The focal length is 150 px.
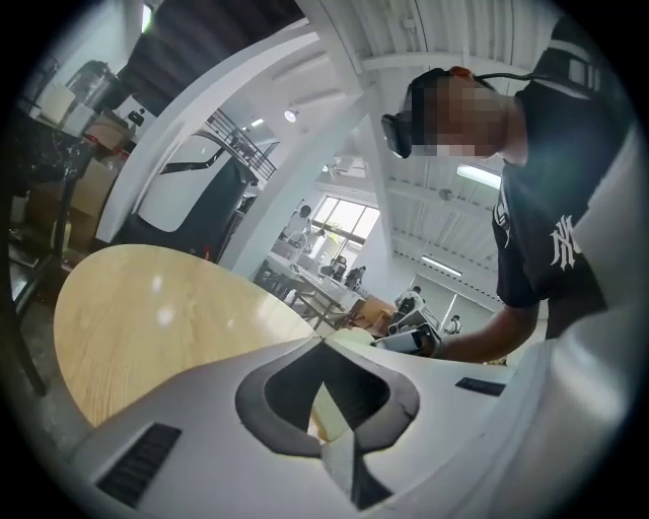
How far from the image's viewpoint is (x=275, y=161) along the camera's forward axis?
5092 mm

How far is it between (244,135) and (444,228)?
20.710 feet

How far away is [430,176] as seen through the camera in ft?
5.172

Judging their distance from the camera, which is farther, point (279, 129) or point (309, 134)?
point (279, 129)

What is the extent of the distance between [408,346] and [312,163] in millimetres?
1071

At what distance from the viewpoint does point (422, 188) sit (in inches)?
71.52

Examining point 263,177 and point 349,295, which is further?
point 263,177

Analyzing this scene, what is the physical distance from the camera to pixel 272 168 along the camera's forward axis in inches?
205.70

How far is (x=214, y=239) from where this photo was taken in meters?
0.947

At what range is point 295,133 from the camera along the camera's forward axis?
4.233 metres

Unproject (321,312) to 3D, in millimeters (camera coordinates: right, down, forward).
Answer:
(-16, 274, 791)

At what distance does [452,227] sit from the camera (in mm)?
2125

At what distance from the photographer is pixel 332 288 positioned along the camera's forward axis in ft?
3.356

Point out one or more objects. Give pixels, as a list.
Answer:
- table (152, 314)

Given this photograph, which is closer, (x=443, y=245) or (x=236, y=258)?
(x=236, y=258)

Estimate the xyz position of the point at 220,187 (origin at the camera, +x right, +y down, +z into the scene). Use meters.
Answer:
(-0.668, -0.476, 0.817)

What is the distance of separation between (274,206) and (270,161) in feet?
19.169

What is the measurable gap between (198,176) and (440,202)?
2.500 metres
